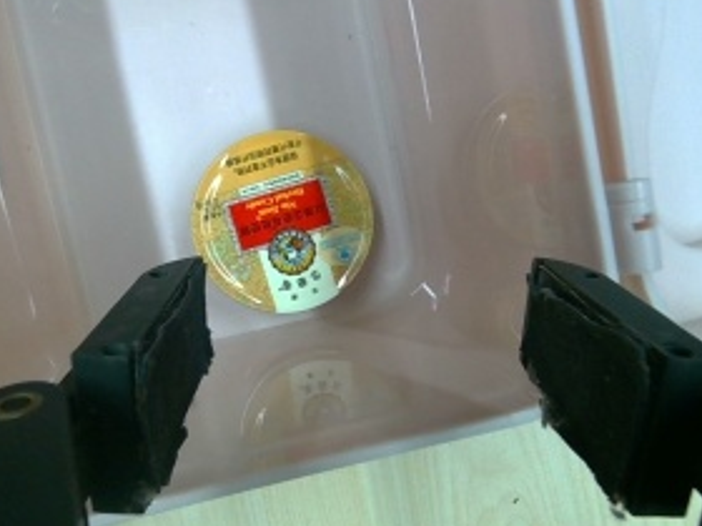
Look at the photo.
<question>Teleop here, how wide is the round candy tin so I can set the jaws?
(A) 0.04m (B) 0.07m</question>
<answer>(B)</answer>
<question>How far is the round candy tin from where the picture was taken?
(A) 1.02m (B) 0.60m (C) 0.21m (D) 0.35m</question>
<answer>(C)</answer>
